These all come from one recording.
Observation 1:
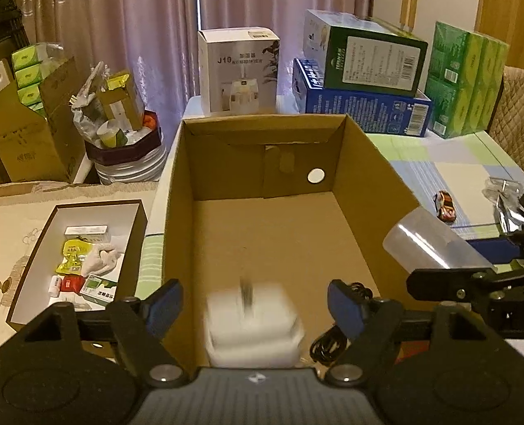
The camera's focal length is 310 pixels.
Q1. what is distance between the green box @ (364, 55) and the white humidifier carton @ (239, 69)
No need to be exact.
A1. I'd say 23 cm.

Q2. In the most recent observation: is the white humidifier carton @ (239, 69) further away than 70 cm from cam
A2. no

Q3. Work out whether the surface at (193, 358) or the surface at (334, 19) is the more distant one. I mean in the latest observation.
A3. The surface at (334, 19) is farther.

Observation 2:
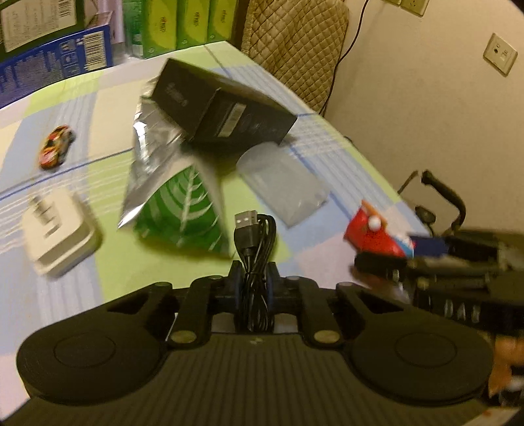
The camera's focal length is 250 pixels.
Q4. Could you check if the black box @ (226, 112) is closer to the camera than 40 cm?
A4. yes

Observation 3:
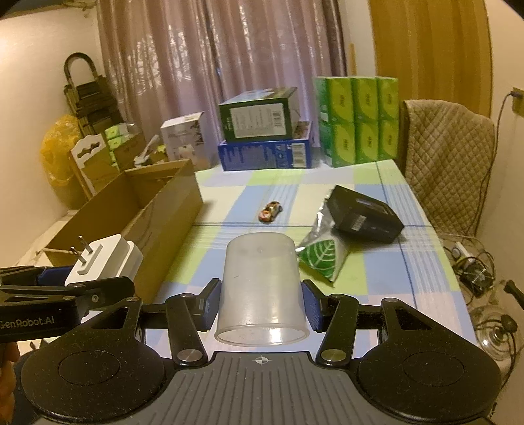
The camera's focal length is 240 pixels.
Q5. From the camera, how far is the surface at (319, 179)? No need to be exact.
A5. I'd say 64 cm.

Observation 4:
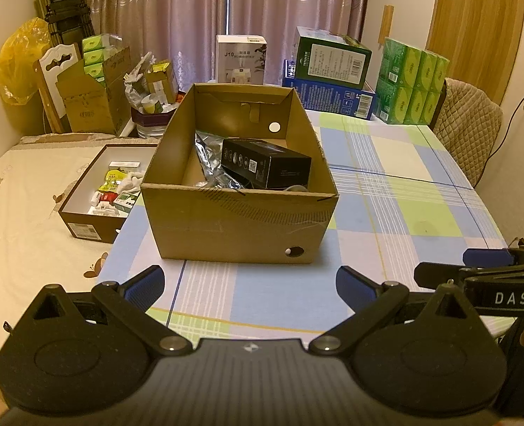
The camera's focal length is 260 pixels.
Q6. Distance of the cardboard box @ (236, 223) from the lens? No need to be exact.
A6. Its depth is about 29 cm.

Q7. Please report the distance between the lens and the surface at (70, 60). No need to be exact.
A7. Around 99 cm.

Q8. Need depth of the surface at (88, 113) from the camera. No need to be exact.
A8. Maybe 99 cm.

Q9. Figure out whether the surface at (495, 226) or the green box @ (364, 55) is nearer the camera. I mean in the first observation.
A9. That would be the surface at (495, 226).

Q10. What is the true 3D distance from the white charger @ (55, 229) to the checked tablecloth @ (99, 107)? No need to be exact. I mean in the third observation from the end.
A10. Just about 22 cm.

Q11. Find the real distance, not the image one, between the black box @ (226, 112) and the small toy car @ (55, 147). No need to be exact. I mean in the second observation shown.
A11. 20 cm

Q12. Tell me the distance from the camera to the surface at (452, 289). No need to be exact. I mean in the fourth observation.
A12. About 8 cm from the camera.

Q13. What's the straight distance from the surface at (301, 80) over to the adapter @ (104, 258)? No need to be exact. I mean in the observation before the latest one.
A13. It's about 161 cm.

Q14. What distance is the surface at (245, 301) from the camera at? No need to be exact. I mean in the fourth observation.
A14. It's roughly 31 cm from the lens.

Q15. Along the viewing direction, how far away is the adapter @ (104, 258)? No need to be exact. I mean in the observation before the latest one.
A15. Somewhere near 16 cm.

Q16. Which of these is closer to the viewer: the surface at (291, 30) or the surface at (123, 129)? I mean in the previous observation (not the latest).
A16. It looks like the surface at (291, 30) is nearer.

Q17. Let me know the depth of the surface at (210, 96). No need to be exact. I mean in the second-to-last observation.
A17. That's 156 cm.

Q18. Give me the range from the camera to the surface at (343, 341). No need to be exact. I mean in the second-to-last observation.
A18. Close to 6 cm.

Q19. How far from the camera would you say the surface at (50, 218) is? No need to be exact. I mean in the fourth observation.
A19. Looks like 69 cm.

